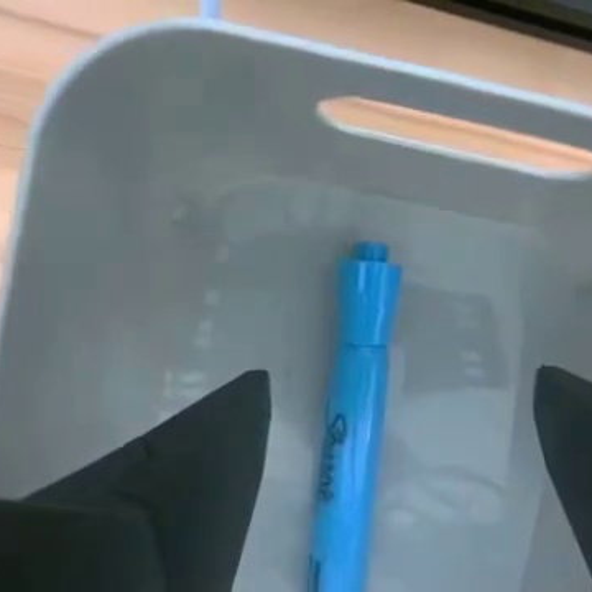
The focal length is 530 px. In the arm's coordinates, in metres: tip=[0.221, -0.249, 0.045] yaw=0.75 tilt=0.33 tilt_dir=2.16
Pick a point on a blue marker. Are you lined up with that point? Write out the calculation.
Blue marker: at (359, 395)
Where the gripper would land: (386, 361)
Gap right in the picture ~ -0.007 m
Gap up in the picture ~ -0.009 m
Picture right, in the arm's axes = (cos(yaw), sin(yaw)) = (cos(0.75), sin(0.75)) = (0.732, 0.682)
Picture up, in the arm's axes = (-sin(yaw), cos(yaw)) = (-0.682, 0.732)
Move = gap right * picture right + gap up * picture up = -0.007 * (0.732, 0.682) + (-0.009) * (-0.682, 0.732) = (0.001, -0.011) m
New position = tip + move = (0.221, -0.249) + (0.001, -0.011) = (0.222, -0.260) m
Distance to move = sqrt(0.001**2 + (-0.011)**2) = 0.011 m
Lined up (within 0.02 m)? 0.011 < 0.02, so yes
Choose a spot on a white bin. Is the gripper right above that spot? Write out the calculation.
White bin: at (163, 99)
Where the gripper would land: (386, 361)
Gap right in the picture ~ -0.044 m
Gap up in the picture ~ 0.053 m
Picture right, in the arm's axes = (cos(yaw), sin(yaw)) = (cos(0.75), sin(0.75)) = (0.732, 0.682)
Picture up, in the arm's axes = (-sin(yaw), cos(yaw)) = (-0.682, 0.732)
Move = gap right * picture right + gap up * picture up = -0.044 * (0.732, 0.682) + 0.053 * (-0.682, 0.732) = (-0.068, 0.009) m
New position = tip + move = (0.221, -0.249) + (-0.068, 0.009) = (0.153, -0.240) m
Distance to move = sqrt((-0.068)**2 + 0.009**2) = 0.069 m
Lined up (within 0.02 m)? 0.069 >= 0.02, so no
